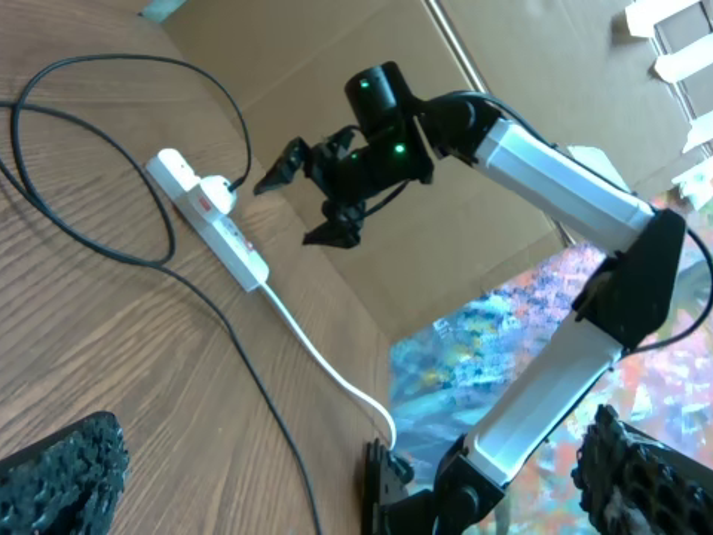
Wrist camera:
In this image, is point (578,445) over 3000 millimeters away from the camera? No.
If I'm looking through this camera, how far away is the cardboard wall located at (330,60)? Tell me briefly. The camera is 913 millimeters from the cardboard wall located at (330,60).
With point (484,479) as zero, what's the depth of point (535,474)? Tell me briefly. Estimated 729 millimeters.
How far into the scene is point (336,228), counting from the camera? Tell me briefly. It's 596 millimeters away.
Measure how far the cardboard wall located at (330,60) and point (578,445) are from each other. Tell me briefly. Looks like 1074 millimeters.
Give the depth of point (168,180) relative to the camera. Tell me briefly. Point (168,180) sits about 585 millimeters away.
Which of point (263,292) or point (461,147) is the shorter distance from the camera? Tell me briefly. Pretty sure it's point (461,147).
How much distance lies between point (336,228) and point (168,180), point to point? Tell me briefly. 211 millimeters
